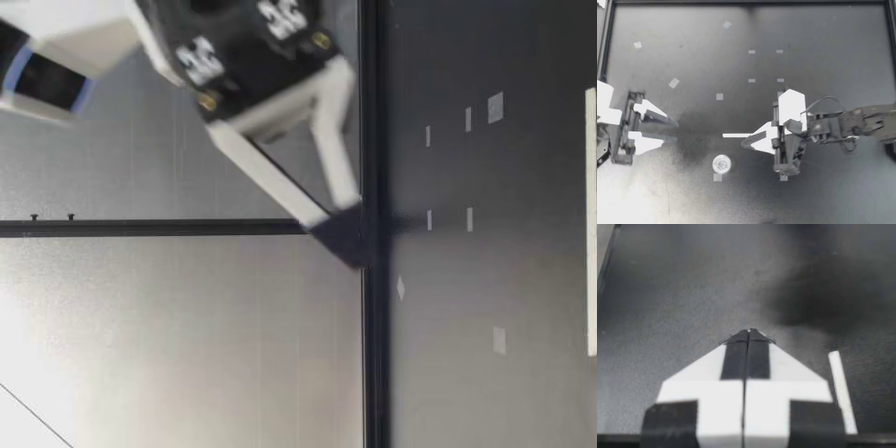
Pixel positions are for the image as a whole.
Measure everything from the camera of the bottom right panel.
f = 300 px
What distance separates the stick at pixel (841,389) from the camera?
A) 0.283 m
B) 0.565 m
A) 0.283 m
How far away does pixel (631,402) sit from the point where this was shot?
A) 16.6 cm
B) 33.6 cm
B) 33.6 cm
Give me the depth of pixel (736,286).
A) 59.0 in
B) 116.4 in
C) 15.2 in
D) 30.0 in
C) 15.2 in
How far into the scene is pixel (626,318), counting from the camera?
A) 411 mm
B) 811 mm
A) 411 mm
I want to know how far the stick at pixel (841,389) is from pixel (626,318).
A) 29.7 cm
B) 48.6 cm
A) 29.7 cm
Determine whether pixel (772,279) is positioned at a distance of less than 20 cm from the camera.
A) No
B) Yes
A) No
